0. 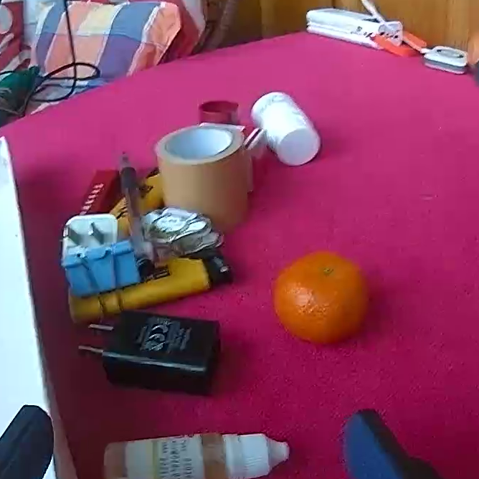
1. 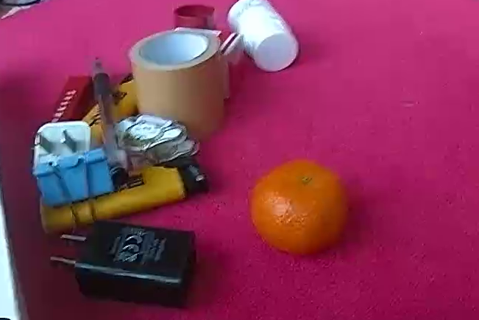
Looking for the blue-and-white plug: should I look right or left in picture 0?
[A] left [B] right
[A]
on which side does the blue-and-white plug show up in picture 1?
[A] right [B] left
[B]
